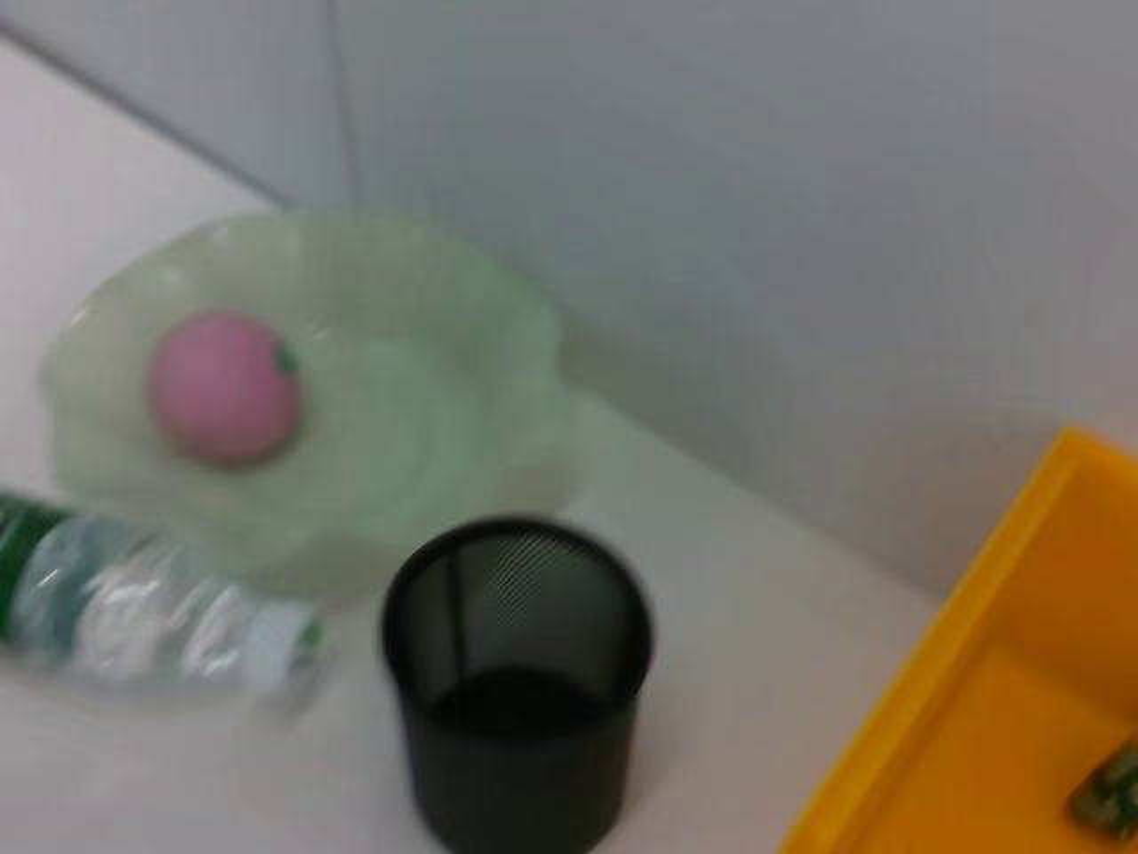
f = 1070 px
After a vertical flip of this frame, where would the white cap at pixel <274, 648> appear: left or right?
Answer: left
Suppose two grippers wait at opposite side edges of the image. Which one, left or right, has the longer reach to the bottle at pixel <109, 600>?
Answer: right
